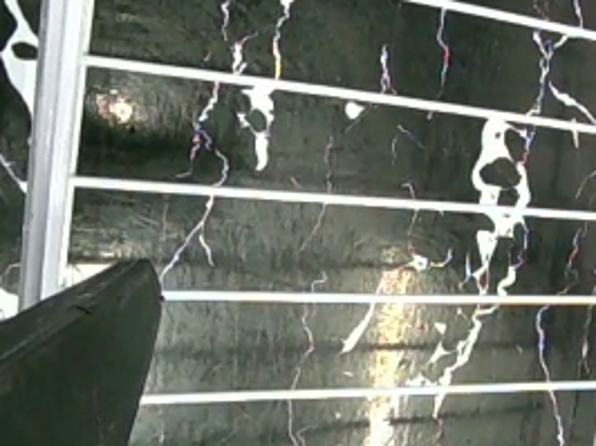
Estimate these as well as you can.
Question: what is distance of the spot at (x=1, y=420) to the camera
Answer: Roughly 4.0 in.

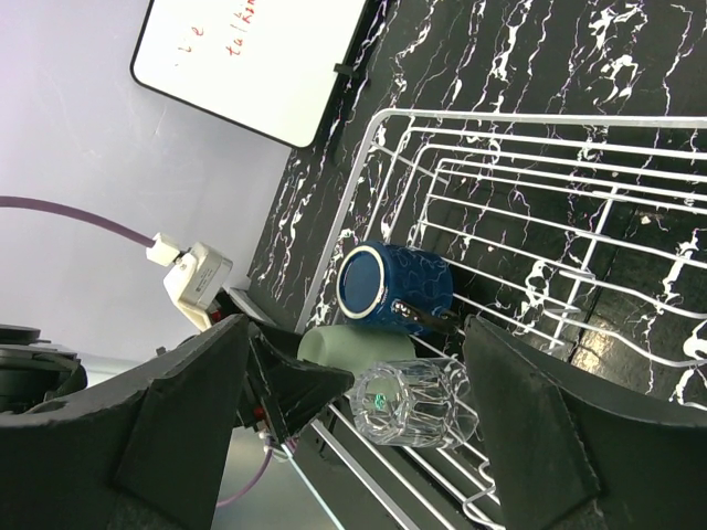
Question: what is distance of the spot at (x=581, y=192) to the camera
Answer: Roughly 14.8 in.

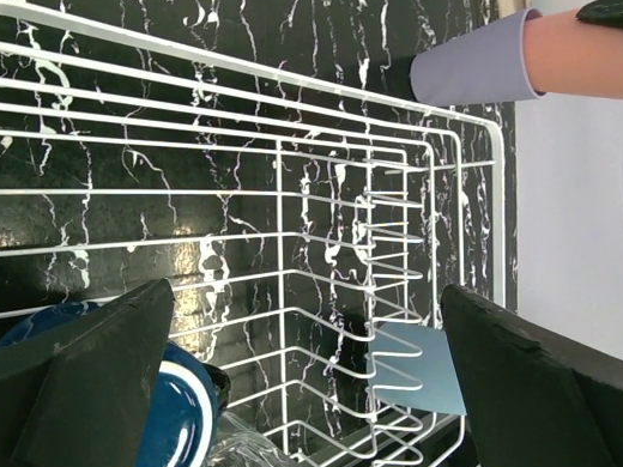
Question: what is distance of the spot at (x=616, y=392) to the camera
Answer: Roughly 2.6 in.

